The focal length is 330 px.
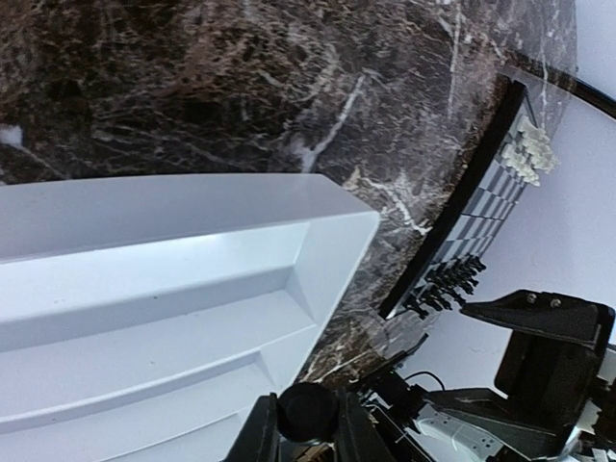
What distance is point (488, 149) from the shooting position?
26.9cm

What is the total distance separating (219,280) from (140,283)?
42 millimetres

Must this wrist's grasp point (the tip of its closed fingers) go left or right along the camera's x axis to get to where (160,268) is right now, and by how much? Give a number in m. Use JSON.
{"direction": "left", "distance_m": 0.062}

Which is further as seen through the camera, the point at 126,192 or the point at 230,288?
the point at 230,288

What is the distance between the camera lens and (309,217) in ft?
0.385

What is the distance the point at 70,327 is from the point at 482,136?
0.336m

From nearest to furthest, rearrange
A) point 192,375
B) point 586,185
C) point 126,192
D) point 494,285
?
point 126,192
point 192,375
point 586,185
point 494,285

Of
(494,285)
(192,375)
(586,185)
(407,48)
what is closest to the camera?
(407,48)

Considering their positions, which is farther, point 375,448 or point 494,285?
point 494,285

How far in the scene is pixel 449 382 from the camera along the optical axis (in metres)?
0.752

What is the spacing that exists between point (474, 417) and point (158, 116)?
197 millimetres

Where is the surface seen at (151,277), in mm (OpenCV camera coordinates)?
(-63, 19, 131)

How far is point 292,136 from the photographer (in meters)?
0.138

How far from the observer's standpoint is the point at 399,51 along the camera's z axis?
5.63 inches

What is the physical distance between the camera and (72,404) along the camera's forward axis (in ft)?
0.325

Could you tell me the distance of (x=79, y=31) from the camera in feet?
0.212

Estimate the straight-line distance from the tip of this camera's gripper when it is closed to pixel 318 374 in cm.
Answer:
30.6

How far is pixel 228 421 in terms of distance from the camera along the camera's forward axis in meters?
0.284

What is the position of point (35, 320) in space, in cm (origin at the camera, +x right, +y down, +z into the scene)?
(-10.8, 3.6, 10.1)

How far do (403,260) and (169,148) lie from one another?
0.852 ft

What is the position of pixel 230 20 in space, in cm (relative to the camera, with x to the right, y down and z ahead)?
(-2.2, -6.8, 9.0)

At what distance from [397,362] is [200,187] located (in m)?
0.686

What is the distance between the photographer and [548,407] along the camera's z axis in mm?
135

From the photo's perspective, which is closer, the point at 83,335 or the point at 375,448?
the point at 375,448

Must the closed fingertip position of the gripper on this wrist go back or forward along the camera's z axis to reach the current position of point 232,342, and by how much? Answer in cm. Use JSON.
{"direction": "forward", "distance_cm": 6.6}

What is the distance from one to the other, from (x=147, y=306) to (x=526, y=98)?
355 mm

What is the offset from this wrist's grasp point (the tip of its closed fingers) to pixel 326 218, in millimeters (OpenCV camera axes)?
(7, -59, 28)
